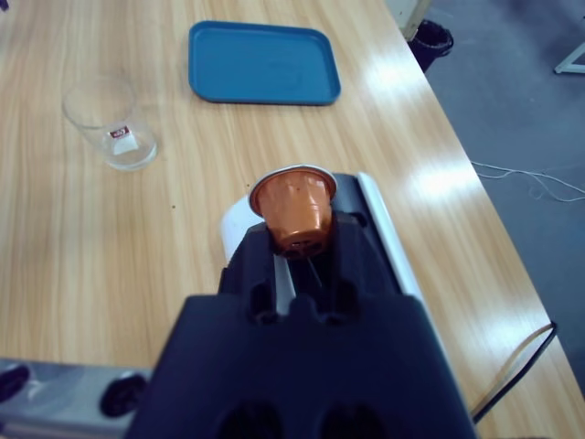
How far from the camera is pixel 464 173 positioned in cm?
45.6

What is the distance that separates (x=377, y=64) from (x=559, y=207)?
1.65m

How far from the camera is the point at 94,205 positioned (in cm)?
33.3

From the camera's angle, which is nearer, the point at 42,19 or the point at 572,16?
the point at 42,19

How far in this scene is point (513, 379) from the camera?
341 millimetres

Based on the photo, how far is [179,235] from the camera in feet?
1.11

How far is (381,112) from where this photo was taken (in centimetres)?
47.1

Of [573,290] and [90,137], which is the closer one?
[90,137]

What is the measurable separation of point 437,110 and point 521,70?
2.14 metres

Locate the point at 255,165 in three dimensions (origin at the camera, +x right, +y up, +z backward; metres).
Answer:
(-0.065, 0.098, -0.393)

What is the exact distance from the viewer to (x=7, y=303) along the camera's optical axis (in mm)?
279

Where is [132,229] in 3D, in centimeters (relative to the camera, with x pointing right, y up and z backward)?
(-20.5, 0.5, -33.1)

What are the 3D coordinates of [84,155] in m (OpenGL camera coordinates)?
(-0.283, 0.101, -0.352)

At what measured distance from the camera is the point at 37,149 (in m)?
0.34

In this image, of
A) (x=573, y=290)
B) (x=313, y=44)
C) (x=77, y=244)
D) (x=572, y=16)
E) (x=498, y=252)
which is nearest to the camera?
(x=77, y=244)

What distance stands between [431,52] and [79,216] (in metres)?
1.68

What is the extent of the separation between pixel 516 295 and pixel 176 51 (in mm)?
649

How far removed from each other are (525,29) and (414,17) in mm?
1817

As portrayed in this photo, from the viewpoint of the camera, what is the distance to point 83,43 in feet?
1.35

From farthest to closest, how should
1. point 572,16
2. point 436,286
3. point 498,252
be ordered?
point 572,16 → point 498,252 → point 436,286

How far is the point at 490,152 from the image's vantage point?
1541mm

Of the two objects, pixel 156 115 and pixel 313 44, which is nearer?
pixel 156 115

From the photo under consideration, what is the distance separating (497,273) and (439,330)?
0.14m
